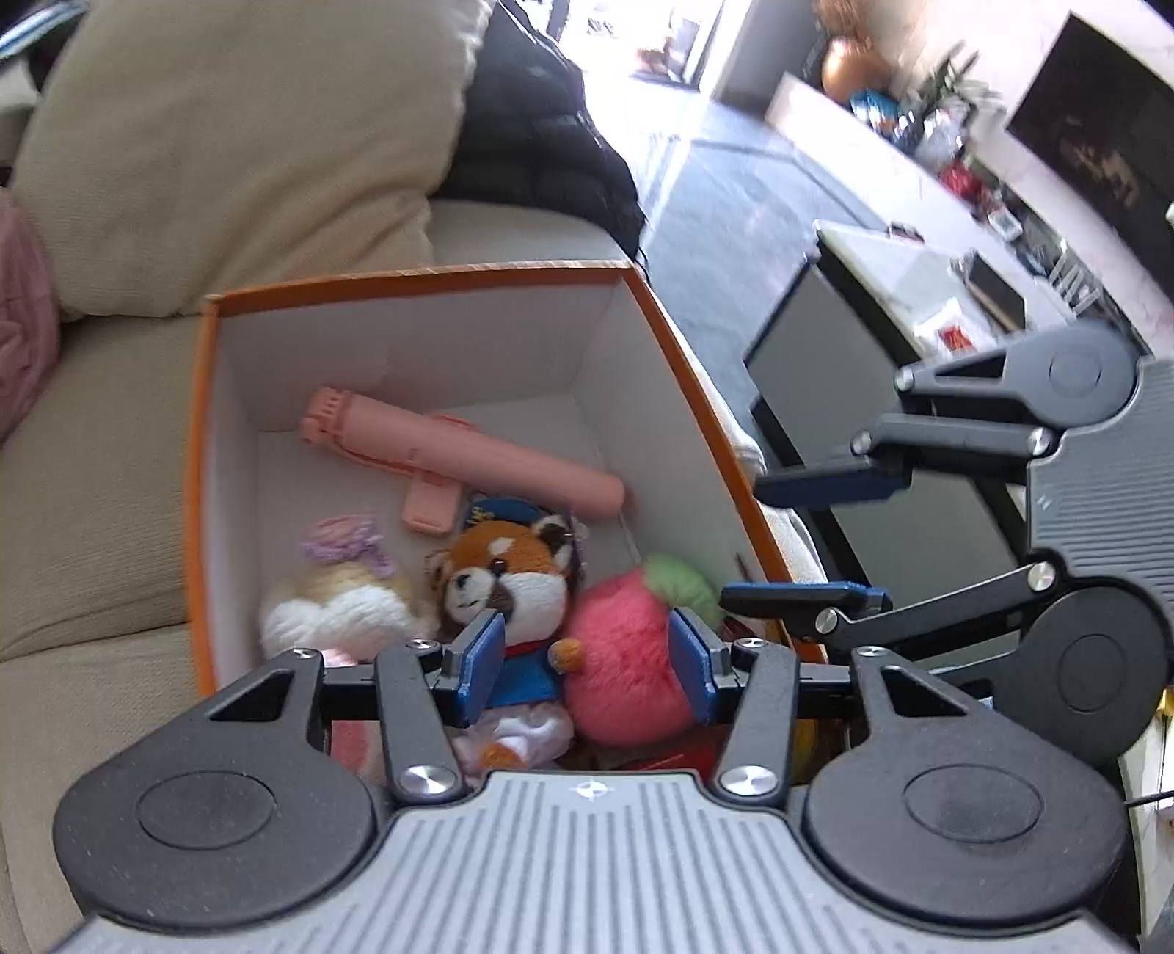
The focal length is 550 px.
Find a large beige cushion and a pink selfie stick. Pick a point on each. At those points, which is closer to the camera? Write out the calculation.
Large beige cushion: at (221, 144), depth ≈ 31.5 cm
Pink selfie stick: at (373, 432), depth ≈ 28.6 cm
Depths: 28.6 < 31.5
Closer to the camera: pink selfie stick
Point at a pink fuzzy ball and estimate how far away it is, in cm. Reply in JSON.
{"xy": [625, 697], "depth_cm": 22.5}
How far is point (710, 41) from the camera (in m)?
2.092
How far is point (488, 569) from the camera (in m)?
0.246
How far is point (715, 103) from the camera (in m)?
2.240
